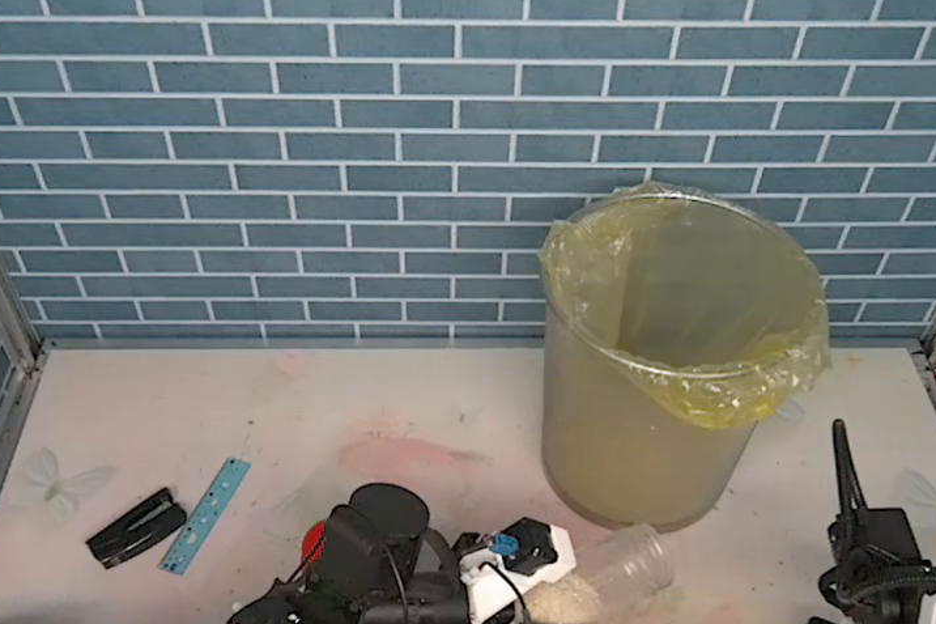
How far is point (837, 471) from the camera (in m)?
0.793
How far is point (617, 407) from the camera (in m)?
0.869
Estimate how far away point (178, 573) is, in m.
1.023
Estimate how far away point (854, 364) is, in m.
1.230
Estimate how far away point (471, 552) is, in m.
0.738
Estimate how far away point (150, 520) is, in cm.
103.5
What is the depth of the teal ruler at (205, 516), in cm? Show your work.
Edge pixels: (170, 573), (240, 458)
Real span: about 15.5 cm
Span in pixels = sqrt((240 - 170)^2 + (573 - 458)^2) = 135 px
Focal length: about 960 px
Depth = focal length * real span / span in pixels = 960 * 15.5 / 135 = 110.2 cm
